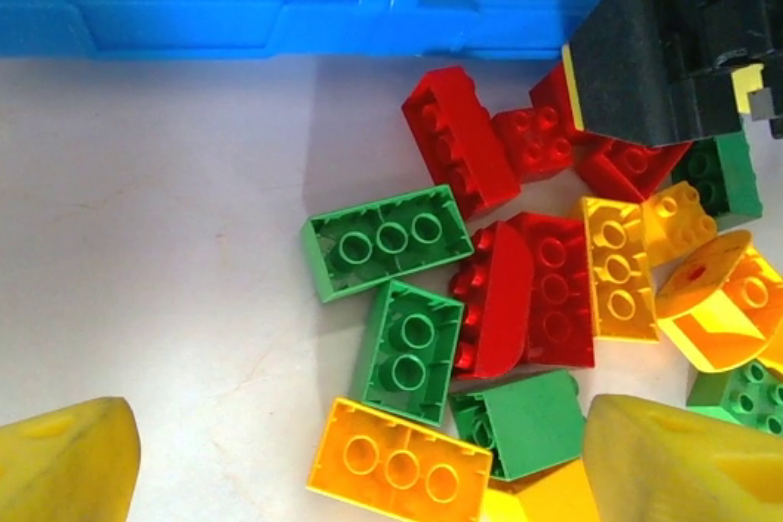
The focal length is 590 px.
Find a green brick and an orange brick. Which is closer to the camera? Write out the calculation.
Green brick: pixel (410, 352), depth ~ 22.6 cm
Orange brick: pixel (398, 466), depth ~ 20.5 cm
Depths: 20.5 < 22.6
Answer: orange brick
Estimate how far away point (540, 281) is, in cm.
24.4
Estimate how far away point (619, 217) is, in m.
0.27
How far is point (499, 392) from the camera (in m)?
0.21
